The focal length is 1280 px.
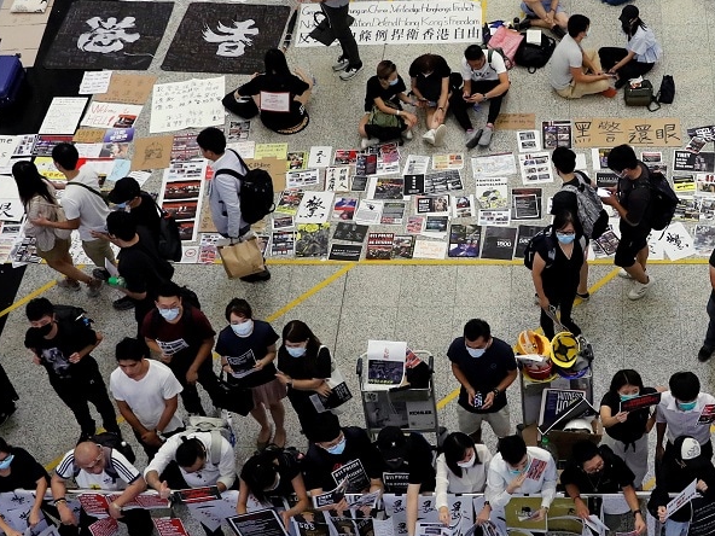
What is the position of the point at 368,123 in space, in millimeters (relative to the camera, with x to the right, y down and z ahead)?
(140, -1557, 13874)

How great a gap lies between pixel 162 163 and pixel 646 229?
5.53m

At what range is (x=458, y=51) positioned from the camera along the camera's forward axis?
49.1 ft

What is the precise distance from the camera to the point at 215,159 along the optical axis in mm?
11970

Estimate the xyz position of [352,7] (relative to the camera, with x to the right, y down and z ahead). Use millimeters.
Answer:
(-49, -3200, 15810)

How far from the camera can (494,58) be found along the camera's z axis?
13771 mm

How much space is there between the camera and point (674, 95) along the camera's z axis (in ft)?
45.7

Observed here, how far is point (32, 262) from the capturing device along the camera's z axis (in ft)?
44.3

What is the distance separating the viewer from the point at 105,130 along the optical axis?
14694 millimetres

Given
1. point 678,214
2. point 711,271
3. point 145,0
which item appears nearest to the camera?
point 711,271

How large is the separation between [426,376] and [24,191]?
168 inches

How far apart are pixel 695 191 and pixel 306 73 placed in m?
4.80

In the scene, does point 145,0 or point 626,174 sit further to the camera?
point 145,0

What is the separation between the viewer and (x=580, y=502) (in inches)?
355

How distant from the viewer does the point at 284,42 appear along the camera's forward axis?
15552mm

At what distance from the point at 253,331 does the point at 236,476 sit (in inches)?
43.8

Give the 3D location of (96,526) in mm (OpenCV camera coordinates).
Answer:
(-1876, 1900, 9993)

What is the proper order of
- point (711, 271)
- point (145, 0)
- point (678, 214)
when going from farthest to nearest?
point (145, 0) > point (678, 214) > point (711, 271)

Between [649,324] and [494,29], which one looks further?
[494,29]

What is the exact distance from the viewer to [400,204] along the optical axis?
43.8ft

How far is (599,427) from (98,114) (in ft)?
24.8

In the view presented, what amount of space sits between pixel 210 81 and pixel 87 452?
6.46 metres

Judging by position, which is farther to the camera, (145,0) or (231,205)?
(145,0)
